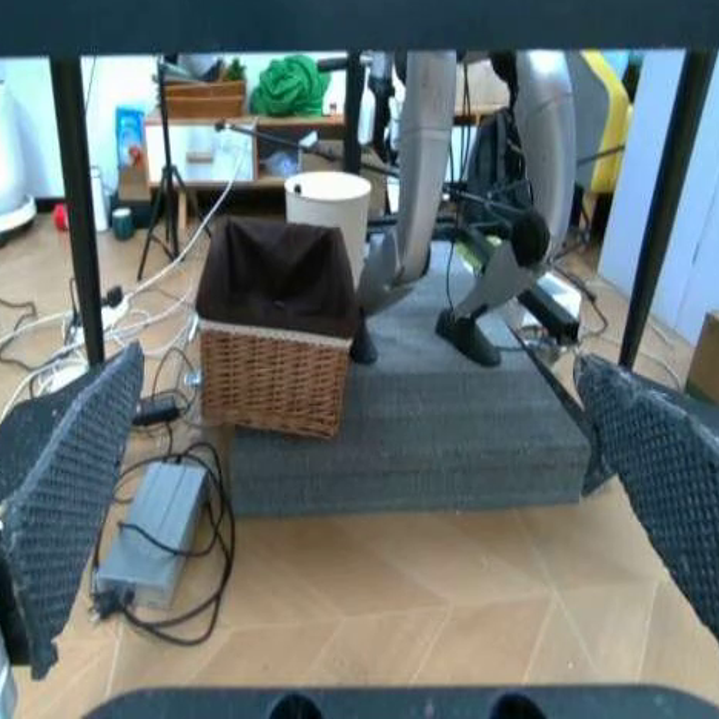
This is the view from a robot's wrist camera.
The longest side of the wicker basket seen at <274, 341> is approximately 293 mm.
